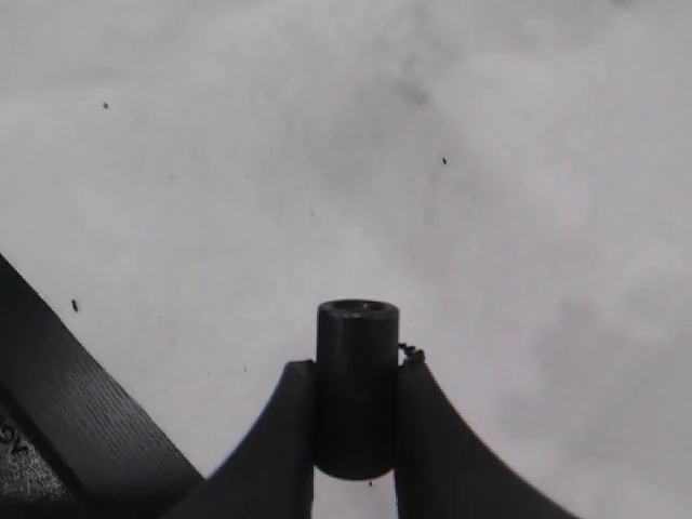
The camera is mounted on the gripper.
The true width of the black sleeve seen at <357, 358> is 1.5 cm.
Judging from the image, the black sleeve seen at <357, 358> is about 3.5 cm long.
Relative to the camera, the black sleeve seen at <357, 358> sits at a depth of 10.5 cm.
